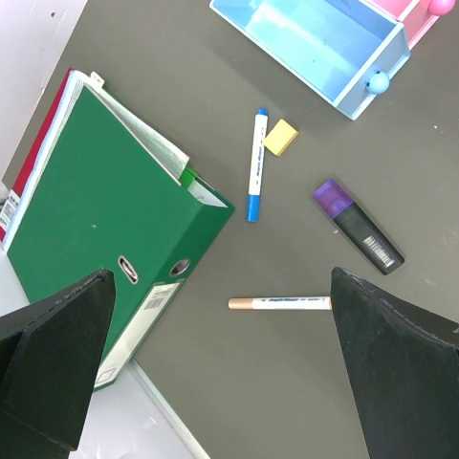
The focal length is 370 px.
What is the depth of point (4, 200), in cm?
67.2
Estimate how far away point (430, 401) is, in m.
0.08
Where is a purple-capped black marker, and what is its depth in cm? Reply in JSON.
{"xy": [359, 227], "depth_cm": 35.7}
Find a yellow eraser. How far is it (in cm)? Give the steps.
Location: (280, 137)
Endpoints: (268, 151), (290, 125)
Size in pixels = √((290 − 268)² + (151 − 125)²) = 34 px
Actual size ≈ 3.4 cm
Depth = focal length × actual size ÷ size in pixels = 370 × 3.4 ÷ 34 = 37.0 cm
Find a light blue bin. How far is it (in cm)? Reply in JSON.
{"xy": [318, 43], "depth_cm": 37.7}
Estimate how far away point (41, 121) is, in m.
0.59
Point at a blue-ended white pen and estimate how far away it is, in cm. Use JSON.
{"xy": [257, 164], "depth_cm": 41.1}
